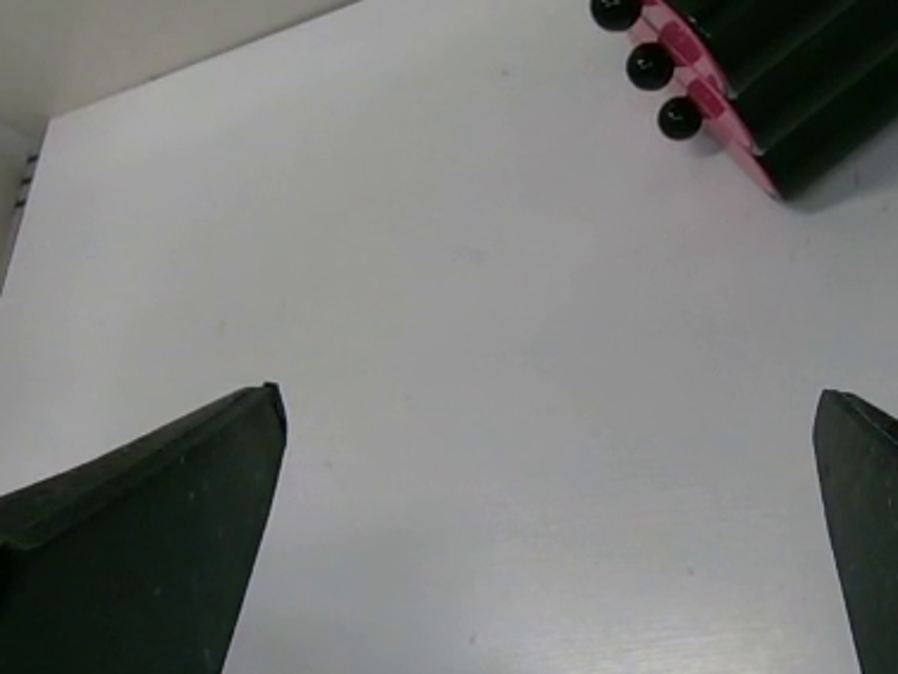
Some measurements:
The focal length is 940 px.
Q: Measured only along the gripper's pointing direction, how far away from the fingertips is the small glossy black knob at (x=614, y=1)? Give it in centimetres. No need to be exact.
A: Still 39 cm.
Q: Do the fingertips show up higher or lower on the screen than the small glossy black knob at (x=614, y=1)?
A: In the photo, the fingertips appear lower than the small glossy black knob at (x=614, y=1).
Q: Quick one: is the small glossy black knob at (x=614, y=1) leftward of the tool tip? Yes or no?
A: no
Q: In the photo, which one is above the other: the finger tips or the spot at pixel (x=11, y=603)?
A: The finger tips appear above the spot at pixel (x=11, y=603) in the photo.
